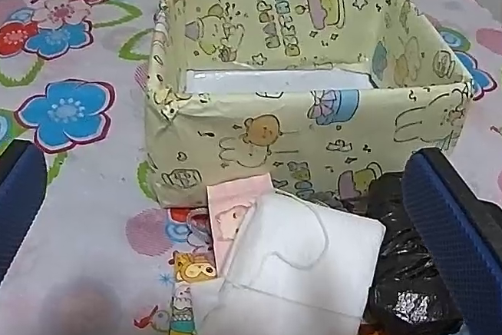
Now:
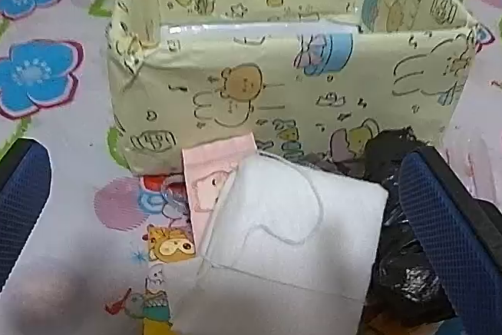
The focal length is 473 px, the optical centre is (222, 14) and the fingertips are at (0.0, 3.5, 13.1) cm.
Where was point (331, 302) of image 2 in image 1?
[333, 318]
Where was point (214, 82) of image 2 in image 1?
[238, 129]
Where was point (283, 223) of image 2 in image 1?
[293, 251]
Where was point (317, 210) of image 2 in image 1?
[323, 241]
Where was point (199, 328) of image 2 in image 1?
out of view
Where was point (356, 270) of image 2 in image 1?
[355, 293]
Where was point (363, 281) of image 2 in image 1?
[360, 302]
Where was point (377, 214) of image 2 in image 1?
[374, 246]
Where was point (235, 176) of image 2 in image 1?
[253, 210]
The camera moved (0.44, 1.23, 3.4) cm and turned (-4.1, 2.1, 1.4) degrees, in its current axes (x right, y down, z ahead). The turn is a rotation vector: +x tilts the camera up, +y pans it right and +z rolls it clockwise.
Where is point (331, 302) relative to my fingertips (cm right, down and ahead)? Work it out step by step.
Match in image 1: (333, 318)
Lens distortion: too large to triangulate
Depth by eye ≈ 15.2 cm
Right of the camera ≈ 4.1 cm
Down from the camera ≈ 10.9 cm
From the fingertips = (right, down, depth) − fingertips = (4.1, 10.9, 15.2) − (0.0, 3.5, 13.1) = (4.1, 7.4, 2.1) cm
Between the fingers? no
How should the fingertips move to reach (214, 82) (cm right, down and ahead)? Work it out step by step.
Match in image 1: (238, 129)
Lens distortion: too large to triangulate
Depth by eye ≈ 21.8 cm
Right of the camera = (x − centre x) × depth ÷ focal length = (214 − 222) × 21.8 ÷ 473 = -0.4 cm
Down from the camera = (y − centre y) × depth ÷ focal length = (82 − 14) × 21.8 ÷ 473 = 3.1 cm
From the fingertips = (right, down, depth) − fingertips = (-0.4, 3.1, 21.8) − (0.0, 3.5, 13.1) = (-0.4, -0.4, 8.7) cm
Between the fingers? no
